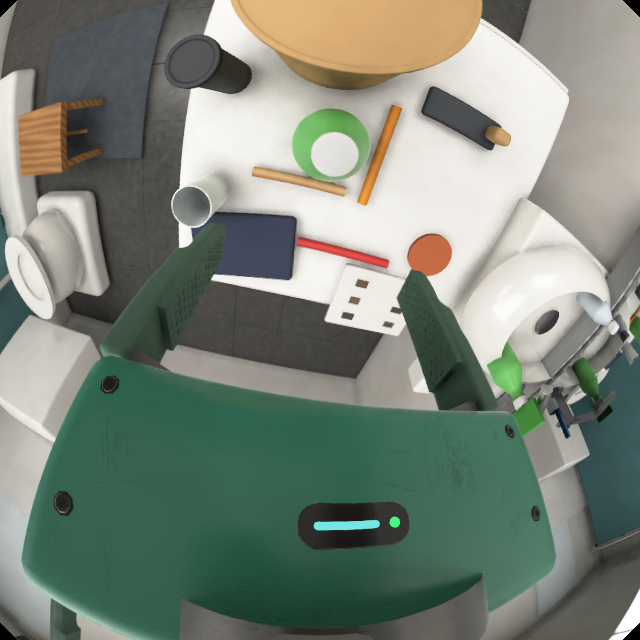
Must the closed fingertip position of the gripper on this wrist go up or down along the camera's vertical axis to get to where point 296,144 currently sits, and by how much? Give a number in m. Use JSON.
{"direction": "up", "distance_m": 0.125}

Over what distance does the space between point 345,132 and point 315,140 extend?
0.109 ft

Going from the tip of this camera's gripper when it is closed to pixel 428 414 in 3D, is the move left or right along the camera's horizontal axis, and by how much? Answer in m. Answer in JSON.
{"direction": "right", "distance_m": 0.026}

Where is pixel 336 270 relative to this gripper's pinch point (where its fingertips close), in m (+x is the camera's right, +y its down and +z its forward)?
(0.031, -0.057, 0.324)

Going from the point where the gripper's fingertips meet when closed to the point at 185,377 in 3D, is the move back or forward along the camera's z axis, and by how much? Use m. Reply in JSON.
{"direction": "back", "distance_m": 0.097}

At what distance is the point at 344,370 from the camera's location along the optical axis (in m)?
2.051

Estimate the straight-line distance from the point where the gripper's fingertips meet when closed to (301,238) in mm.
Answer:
290

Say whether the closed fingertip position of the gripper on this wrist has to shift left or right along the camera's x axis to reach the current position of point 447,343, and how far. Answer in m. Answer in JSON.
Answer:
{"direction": "right", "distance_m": 0.054}

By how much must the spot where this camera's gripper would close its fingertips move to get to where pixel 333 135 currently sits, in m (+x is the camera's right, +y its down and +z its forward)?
(0.010, -0.087, -0.001)

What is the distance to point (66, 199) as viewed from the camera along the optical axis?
2.910 ft

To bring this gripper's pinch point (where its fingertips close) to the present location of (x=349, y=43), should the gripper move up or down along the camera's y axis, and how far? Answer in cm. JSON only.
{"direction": "up", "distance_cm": 17.4}

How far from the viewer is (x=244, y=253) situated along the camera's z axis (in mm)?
423

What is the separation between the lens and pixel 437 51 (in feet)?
0.378

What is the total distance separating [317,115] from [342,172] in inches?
3.33

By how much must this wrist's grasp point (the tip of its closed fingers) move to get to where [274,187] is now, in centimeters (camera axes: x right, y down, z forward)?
(-6.8, -17.0, 22.2)

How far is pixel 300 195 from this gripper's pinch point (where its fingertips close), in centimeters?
28.2

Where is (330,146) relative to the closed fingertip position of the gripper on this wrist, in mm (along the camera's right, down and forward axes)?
(8, -81, 5)

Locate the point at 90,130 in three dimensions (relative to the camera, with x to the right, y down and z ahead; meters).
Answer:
(-1.217, -1.005, 0.763)

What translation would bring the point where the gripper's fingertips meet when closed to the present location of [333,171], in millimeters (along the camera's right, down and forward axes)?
(10, -68, 16)
